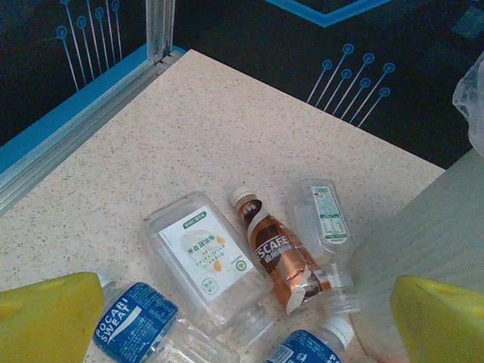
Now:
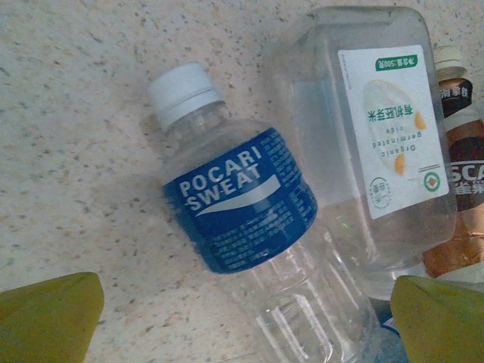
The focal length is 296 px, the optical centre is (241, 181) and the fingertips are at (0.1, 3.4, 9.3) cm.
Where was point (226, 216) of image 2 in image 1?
[120, 336]
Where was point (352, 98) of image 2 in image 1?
[174, 249]
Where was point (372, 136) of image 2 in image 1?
[194, 260]
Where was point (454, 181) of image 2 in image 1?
[261, 257]
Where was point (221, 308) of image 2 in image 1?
out of view
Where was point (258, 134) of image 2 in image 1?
[125, 291]
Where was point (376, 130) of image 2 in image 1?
[195, 256]
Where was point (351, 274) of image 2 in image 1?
[206, 334]
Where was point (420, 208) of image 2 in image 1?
[239, 282]
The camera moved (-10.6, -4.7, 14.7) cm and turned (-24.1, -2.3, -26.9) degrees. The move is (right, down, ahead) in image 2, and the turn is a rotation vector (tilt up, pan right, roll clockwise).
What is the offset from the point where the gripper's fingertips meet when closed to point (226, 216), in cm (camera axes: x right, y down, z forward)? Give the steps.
Match in image 1: (120, 336)
Lens distortion: small
Corrected for the turn = (120, 336) rotated by (24.1, 2.3, 26.9) degrees = (118, 142)
Parallax in x = 118 - 226 = -108 px
Pixels from centre = 118 - 241 = -123 px
Depth = (focal length · move right - pixels from centre · move ahead) / parallax = (296 · (-10.6) - (-123) · 14.7) / (-108) = (-3137.6 - (-1808.1)) / (-108) = -1329.5 / (-108) = 12.3 cm
Right of the camera = (x - centre x) · depth / focal length = (226 - 241) · 12.3 / 296 = -0.6 cm
Down from the camera = (y - centre y) · depth / focal length = (216 - 181) · 12.3 / 296 = 1.5 cm
Offset = (right, down, depth) - fingertips = (-0.6, 1.5, 12.3) - (0.1, 3.4, 9.3) = (-0.7, -1.9, 3.0) cm
Between the fingers? no
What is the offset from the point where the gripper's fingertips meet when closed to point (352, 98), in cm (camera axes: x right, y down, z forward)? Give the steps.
Match in image 1: (174, 249)
Lens distortion: small
Corrected for the turn = (174, 249) rotated by (24.1, 2.3, 26.9) degrees = (191, 92)
Parallax in x = 191 - 352 = -161 px
Pixels from centre = 191 - 241 = -50 px
Depth = (focal length · move right - pixels from centre · move ahead) / parallax = (296 · (-10.6) - (-50) · 14.7) / (-161) = (-3137.6 - (-735)) / (-161) = -2402.6 / (-161) = 14.9 cm
Right of the camera = (x - centre x) · depth / focal length = (352 - 241) · 14.9 / 296 = 5.6 cm
Down from the camera = (y - centre y) · depth / focal length = (98 - 181) · 14.9 / 296 = -4.2 cm
Offset = (right, down, depth) - fingertips = (5.6, -4.2, 14.9) - (0.1, 3.4, 9.3) = (5.5, -7.6, 5.6) cm
Between the fingers? no
